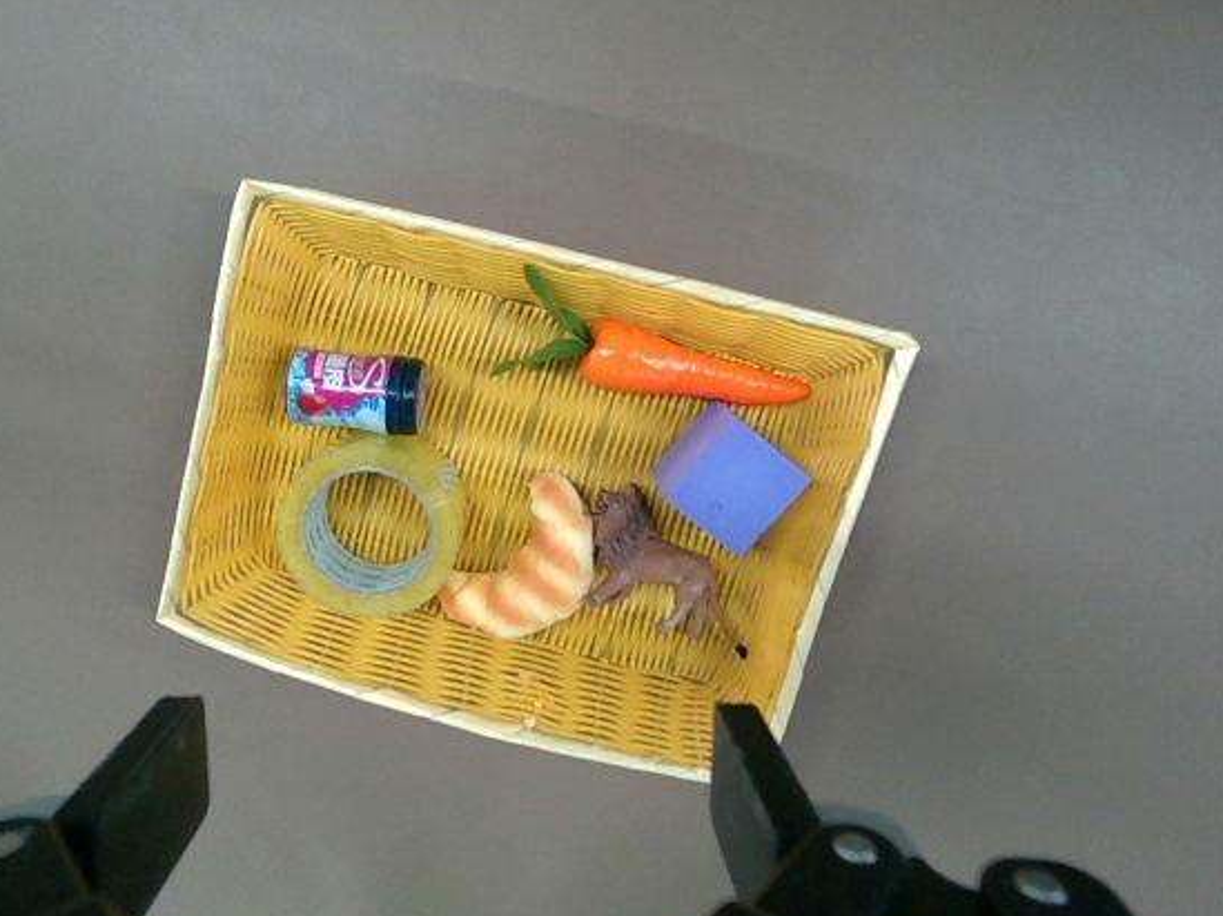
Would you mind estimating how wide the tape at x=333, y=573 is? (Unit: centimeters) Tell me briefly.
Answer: In reality, the tape at x=333, y=573 is 11.1 cm wide.
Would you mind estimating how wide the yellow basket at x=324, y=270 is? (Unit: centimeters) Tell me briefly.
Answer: In reality, the yellow basket at x=324, y=270 is 38.0 cm wide.
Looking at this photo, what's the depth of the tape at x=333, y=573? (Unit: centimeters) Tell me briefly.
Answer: From the viewpoint of this photo, the tape at x=333, y=573 is 53.7 cm away.
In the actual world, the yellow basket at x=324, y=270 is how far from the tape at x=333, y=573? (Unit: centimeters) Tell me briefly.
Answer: Straight-line distance, the yellow basket at x=324, y=270 to the tape at x=333, y=573: 19.0 cm.
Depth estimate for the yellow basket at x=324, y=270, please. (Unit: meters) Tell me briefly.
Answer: In this image, the depth of the yellow basket at x=324, y=270 is roughly 0.543 m.
